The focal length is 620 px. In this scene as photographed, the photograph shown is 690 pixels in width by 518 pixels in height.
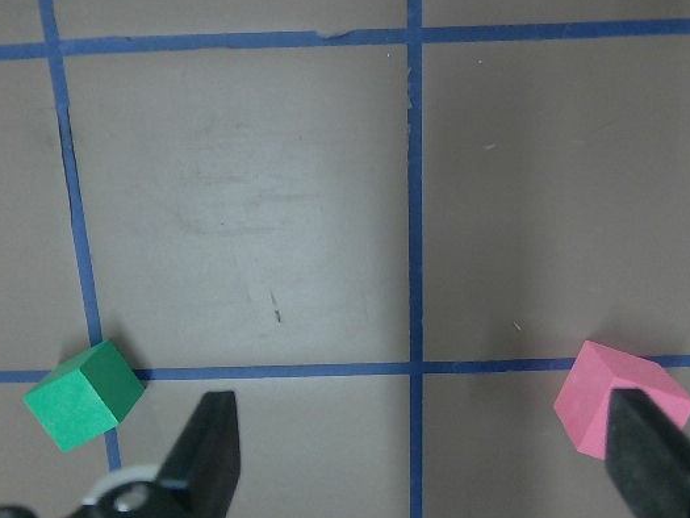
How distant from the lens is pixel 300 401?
472 mm

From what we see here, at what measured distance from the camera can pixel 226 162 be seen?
0.427 m

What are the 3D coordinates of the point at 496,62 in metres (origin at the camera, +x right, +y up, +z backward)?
(0.099, 0.129, -0.399)

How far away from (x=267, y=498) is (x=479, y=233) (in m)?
0.270

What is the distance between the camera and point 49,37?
41.1 cm

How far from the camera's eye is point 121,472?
0.491 m

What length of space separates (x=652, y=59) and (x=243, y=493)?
0.438m

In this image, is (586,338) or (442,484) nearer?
(586,338)

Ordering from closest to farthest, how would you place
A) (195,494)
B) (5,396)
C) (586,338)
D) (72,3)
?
(195,494) < (72,3) < (586,338) < (5,396)

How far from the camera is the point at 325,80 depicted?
409mm

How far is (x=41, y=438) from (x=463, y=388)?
0.330 m

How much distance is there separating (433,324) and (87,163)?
268 mm

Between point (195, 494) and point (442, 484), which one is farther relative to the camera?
point (442, 484)

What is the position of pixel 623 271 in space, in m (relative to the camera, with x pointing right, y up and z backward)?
(0.200, -0.009, -0.432)

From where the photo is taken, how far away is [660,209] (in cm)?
41.9

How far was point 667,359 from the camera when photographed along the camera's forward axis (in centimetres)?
44.7

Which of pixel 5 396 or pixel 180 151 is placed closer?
pixel 180 151

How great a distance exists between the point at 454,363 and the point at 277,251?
15.5cm

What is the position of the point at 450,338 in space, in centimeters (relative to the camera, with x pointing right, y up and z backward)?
(7.8, -5.9, -45.2)

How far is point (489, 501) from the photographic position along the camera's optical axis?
1.597 feet

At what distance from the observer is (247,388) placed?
47.2 cm

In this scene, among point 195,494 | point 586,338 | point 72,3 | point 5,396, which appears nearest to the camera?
point 195,494

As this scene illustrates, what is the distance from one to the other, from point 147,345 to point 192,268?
7.0 centimetres
